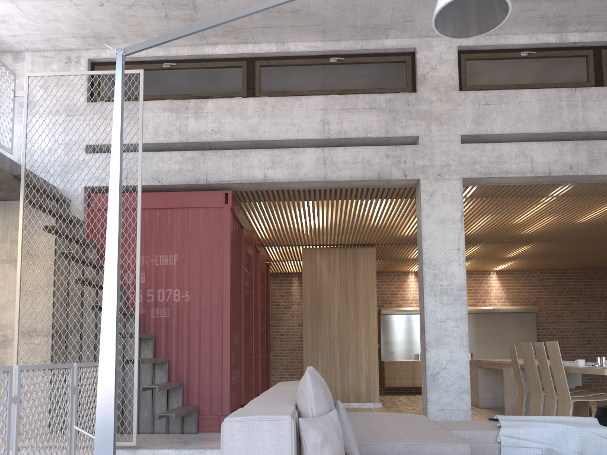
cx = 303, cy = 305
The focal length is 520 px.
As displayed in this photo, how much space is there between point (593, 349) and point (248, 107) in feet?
38.6

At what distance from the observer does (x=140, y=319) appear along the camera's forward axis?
666 centimetres

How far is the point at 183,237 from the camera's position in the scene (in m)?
6.73

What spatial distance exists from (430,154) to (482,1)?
3.71 meters

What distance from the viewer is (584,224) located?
906 centimetres

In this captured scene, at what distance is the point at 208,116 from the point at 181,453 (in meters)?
4.22

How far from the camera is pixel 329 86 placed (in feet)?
22.4

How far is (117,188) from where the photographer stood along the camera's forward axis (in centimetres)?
273

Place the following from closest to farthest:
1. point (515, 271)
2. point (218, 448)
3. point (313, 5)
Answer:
point (218, 448) < point (313, 5) < point (515, 271)

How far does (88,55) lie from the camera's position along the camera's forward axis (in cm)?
689

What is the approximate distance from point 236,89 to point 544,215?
17.2 feet

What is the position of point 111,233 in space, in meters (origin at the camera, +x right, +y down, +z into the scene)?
(-1.00, -0.38, 2.71)

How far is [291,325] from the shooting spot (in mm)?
14353

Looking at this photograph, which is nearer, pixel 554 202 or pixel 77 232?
pixel 77 232

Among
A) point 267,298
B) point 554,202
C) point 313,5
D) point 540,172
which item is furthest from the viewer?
point 267,298

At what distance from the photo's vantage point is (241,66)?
689cm

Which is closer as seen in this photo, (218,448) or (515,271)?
(218,448)

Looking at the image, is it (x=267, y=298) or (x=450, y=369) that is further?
(x=267, y=298)

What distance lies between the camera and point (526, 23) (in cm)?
645

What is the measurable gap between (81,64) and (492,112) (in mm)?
5394

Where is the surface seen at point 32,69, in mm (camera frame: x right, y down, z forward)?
(-3603, -3139, 6906)

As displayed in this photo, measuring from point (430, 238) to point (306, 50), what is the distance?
295cm

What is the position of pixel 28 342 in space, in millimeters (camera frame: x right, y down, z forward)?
(-3482, 468, 6573)
